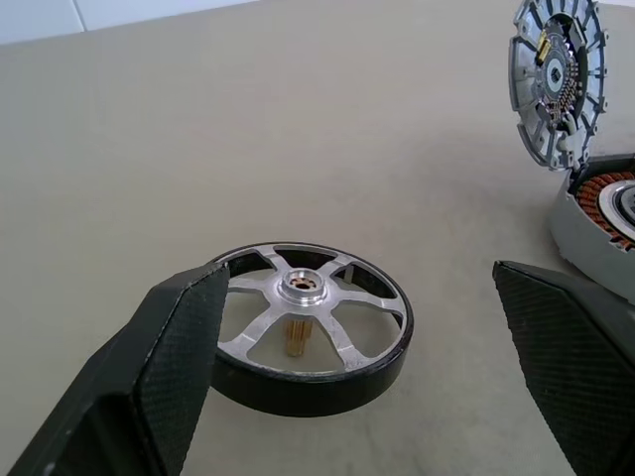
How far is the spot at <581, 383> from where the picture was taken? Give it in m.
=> 0.068 m
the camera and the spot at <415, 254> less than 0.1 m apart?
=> no
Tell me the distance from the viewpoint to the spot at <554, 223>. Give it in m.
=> 0.198 m
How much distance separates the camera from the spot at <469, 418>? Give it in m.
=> 0.136 m
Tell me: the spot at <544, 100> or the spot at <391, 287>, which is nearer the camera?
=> the spot at <391, 287>
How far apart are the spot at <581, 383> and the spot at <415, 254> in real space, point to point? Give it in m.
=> 0.129 m
